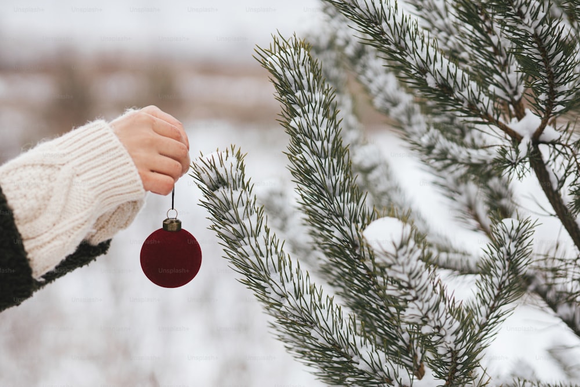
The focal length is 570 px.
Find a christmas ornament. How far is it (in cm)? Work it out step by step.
Pixel: (171, 253)
Edge pixels: (169, 287), (173, 190)
Size in the image = √((173 − 169)² + (287 − 190)²) = 97 px
True size ≈ 9.5 cm
Depth = focal length × true size ÷ size in the image = 570 × 9.5 ÷ 97 = 55.8 cm
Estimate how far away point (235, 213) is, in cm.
48.1
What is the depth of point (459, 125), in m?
0.73
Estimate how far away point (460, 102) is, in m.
0.53
